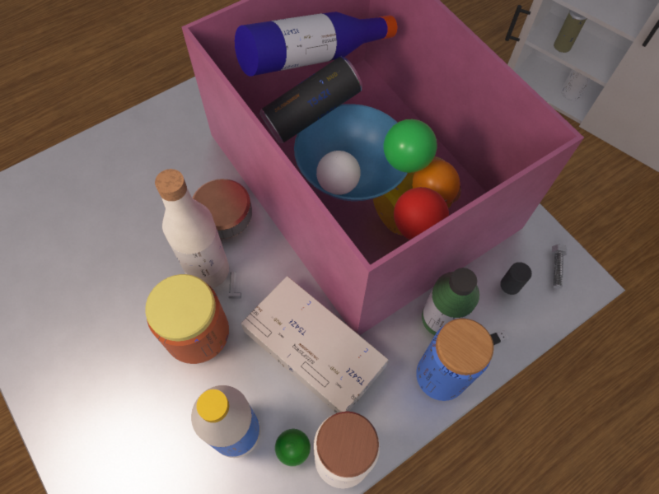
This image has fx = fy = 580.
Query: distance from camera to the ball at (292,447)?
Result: 66.8 cm
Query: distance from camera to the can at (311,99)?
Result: 74.1 cm
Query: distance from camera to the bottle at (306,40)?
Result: 71.4 cm
